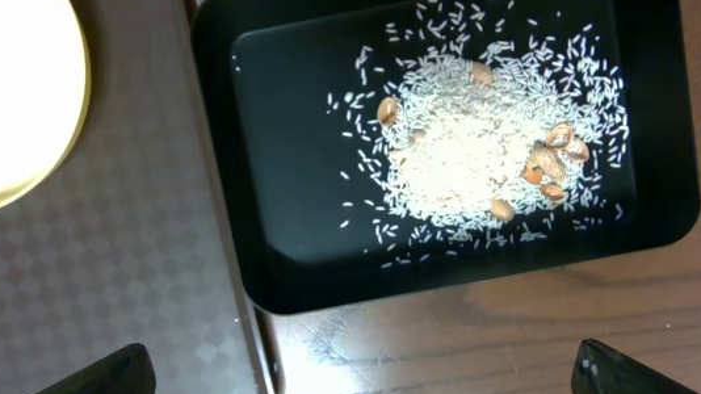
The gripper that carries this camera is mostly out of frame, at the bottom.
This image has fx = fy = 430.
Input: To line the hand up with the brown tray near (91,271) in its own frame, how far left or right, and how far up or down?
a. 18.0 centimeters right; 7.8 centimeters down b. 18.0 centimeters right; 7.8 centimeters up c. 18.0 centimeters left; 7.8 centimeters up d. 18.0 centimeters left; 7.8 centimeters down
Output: d.
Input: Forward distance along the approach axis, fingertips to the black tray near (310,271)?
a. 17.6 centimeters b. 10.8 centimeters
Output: a.
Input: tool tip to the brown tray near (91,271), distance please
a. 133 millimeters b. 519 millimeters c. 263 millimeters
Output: c.
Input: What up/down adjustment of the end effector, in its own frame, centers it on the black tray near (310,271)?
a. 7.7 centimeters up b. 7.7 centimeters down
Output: b.
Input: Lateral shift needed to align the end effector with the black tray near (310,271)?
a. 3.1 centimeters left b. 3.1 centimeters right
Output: a.
